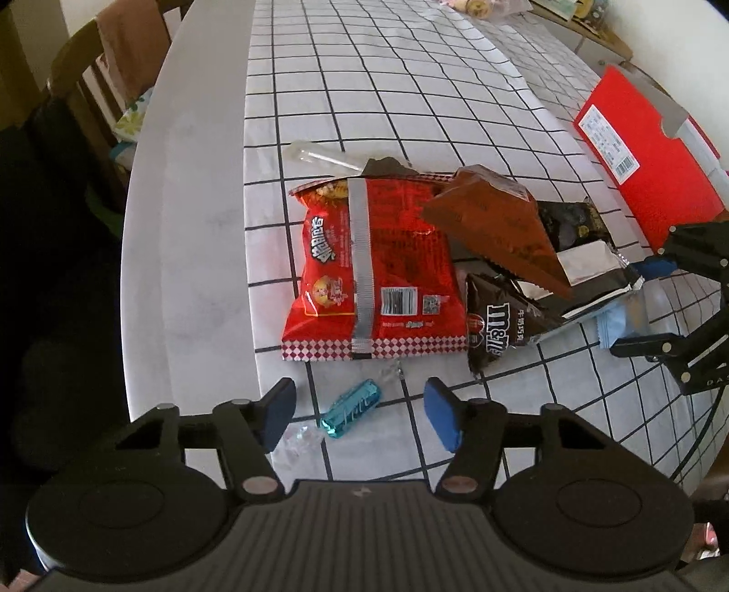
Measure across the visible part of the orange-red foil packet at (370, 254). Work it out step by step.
True size ≈ 9.6 cm
Edge pixels: (368, 178), (375, 357)
Size in pixels = sqrt((375 - 368)^2 + (357 - 178)^2) = 179 px
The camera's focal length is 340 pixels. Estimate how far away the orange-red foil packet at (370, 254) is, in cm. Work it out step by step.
Distance = focal length * true size / size in pixels = 340 * 9.6 / 179 = 18.2 cm
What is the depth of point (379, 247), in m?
0.17
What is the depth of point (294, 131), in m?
0.24
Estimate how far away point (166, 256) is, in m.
0.18
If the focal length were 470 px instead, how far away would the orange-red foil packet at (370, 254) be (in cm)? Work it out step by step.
Distance = focal length * true size / size in pixels = 470 * 9.6 / 179 = 25.2 cm
